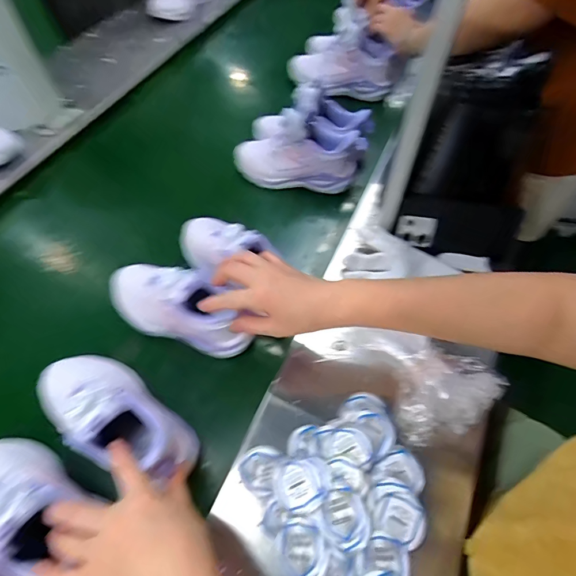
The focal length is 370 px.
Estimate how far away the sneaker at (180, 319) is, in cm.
46.8
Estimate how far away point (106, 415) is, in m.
0.354
